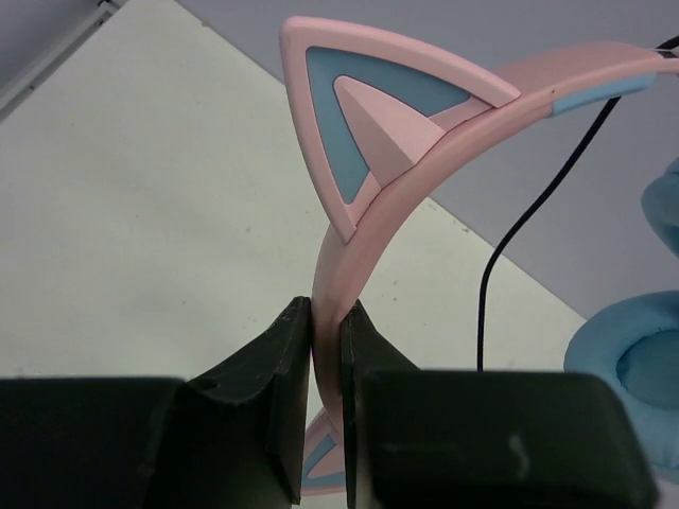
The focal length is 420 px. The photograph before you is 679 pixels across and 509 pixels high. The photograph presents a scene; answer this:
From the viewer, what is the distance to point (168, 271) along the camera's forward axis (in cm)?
53.0

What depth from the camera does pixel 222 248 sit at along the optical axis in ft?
1.862

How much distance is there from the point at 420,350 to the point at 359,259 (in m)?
0.597

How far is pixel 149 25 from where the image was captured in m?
0.584

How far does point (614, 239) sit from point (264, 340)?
2.407ft

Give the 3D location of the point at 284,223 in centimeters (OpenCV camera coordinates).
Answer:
(-8.5, -5.5, 61.8)

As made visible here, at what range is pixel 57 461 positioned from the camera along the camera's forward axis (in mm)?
30

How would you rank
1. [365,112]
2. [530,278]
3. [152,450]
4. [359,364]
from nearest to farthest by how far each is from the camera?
[152,450], [359,364], [365,112], [530,278]

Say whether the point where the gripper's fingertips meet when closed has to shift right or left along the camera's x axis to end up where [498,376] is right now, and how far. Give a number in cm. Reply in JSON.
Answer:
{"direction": "right", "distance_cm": 1.9}

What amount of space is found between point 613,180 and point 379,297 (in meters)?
0.376

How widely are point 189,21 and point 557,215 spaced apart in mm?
650

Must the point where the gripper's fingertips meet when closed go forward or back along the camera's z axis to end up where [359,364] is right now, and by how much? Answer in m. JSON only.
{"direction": "back", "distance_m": 0.065}

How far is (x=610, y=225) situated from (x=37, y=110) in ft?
2.683

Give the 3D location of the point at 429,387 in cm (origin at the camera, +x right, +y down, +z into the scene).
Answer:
(0.7, 1.0, 3.4)

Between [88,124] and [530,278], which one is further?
[530,278]

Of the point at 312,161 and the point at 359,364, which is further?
the point at 312,161

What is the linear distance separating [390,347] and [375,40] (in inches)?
2.87

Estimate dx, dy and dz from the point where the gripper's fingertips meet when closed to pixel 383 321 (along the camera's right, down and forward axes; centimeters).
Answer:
(7.1, 8.2, 51.2)

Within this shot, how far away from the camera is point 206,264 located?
55.3cm

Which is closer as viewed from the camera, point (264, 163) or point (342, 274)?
point (342, 274)

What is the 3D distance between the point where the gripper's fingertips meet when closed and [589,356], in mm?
129

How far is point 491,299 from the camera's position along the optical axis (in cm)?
78.0

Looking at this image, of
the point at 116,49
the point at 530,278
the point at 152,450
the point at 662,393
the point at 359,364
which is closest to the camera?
the point at 152,450

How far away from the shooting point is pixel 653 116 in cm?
47.9

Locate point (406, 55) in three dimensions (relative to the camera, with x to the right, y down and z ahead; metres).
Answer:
(0.016, -0.050, 0.100)

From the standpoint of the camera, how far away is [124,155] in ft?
1.753

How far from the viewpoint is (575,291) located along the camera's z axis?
829 millimetres
